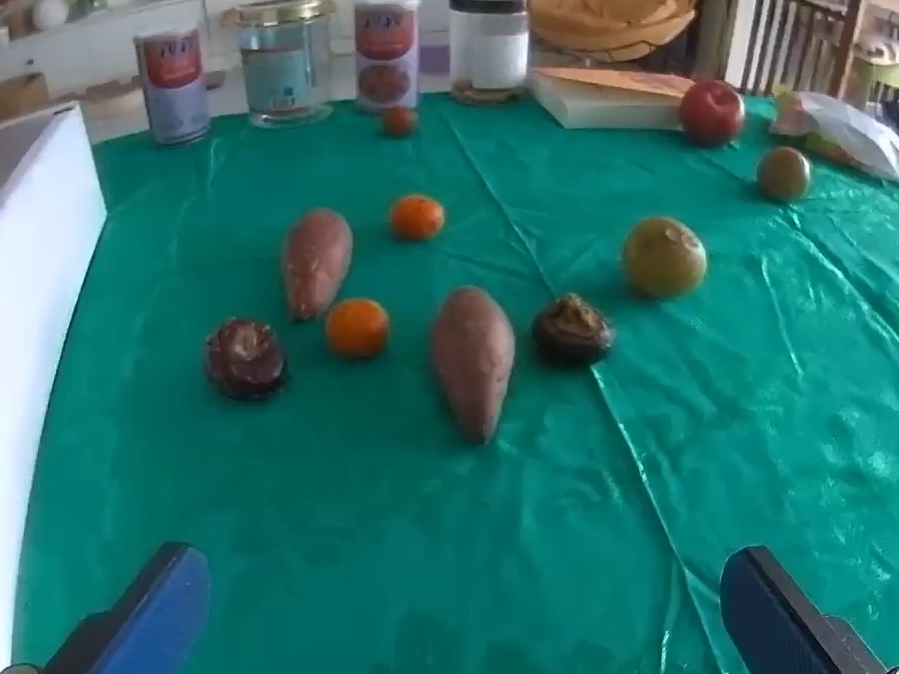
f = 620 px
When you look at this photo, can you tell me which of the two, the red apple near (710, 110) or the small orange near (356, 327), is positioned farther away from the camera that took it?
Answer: the red apple
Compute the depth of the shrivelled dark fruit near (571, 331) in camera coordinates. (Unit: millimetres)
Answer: ~297 millimetres
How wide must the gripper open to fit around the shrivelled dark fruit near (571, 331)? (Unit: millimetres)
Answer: ~38 millimetres
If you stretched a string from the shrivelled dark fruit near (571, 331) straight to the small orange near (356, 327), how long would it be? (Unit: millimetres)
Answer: ~105 millimetres
